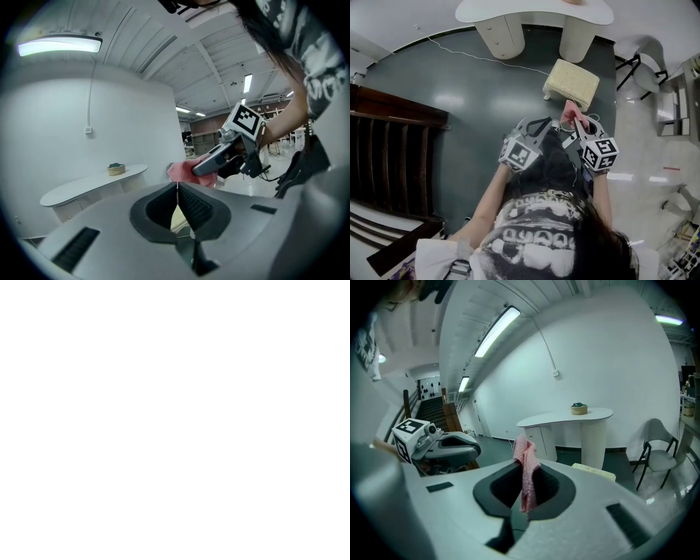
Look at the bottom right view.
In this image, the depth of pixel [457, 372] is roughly 205cm.
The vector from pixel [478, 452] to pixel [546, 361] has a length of 150cm.
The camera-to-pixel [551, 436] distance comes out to 113cm.
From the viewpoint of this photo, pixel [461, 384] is 225cm away.
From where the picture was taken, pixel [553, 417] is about 104cm away.
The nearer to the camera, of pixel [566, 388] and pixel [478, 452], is pixel [478, 452].
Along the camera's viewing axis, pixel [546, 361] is 118cm out.
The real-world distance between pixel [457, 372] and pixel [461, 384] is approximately 42cm.
